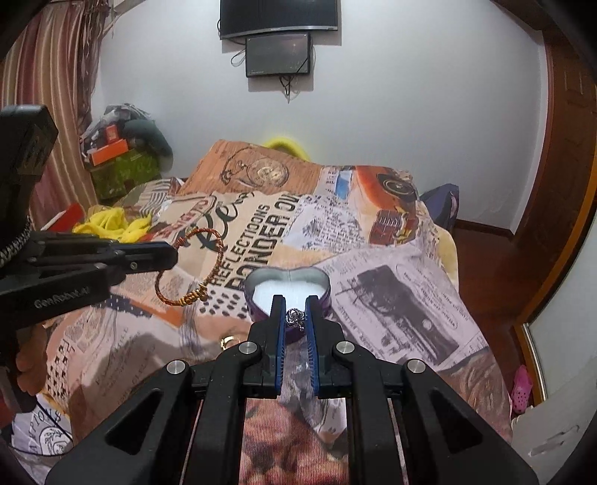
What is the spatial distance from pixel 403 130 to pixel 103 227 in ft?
5.28

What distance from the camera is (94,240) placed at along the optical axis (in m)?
0.13

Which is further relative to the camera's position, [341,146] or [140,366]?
[341,146]

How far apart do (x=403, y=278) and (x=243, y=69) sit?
1513 mm

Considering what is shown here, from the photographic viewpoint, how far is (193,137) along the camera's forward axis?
1459 mm

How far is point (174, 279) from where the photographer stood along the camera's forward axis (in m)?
0.28

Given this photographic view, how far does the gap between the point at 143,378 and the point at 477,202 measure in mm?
2041

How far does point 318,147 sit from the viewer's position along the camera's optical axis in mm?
1392

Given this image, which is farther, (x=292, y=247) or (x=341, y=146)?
(x=341, y=146)

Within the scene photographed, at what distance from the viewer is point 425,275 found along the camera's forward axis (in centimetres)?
31.0

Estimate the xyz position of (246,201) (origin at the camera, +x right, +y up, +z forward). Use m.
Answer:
(-0.094, 0.096, 0.472)

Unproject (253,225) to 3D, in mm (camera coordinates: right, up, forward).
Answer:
(-70, 40, 421)

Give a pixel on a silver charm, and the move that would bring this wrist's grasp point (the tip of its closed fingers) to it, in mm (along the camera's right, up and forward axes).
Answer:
(295, 318), offset (2, -8, 10)

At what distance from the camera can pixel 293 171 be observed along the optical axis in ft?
2.36

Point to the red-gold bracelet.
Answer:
(190, 272)

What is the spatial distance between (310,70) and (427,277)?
1354 mm

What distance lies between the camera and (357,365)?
0.225ft

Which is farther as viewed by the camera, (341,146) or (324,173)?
(341,146)

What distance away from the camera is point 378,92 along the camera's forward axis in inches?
43.11
